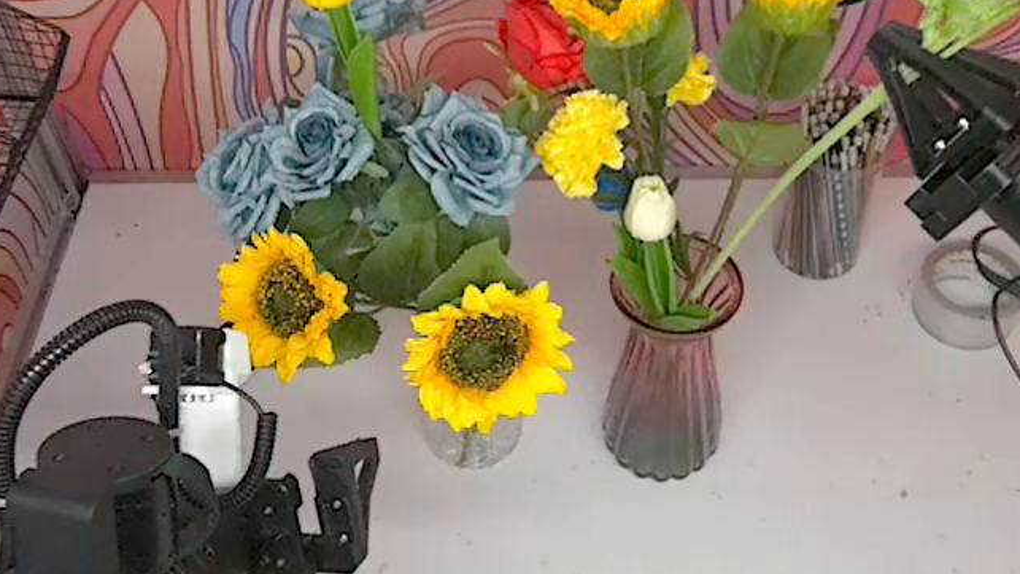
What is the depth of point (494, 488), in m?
1.002
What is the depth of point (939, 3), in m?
0.572
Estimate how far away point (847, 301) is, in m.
1.142
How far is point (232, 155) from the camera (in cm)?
76.8
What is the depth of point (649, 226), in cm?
78.1
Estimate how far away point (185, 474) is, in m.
0.515
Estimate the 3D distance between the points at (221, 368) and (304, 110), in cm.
20.9
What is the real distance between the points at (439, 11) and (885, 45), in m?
0.594
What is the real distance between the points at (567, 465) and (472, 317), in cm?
38.1
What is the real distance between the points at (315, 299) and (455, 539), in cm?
33.4
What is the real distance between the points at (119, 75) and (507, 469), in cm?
56.4
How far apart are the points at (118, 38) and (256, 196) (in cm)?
47.1
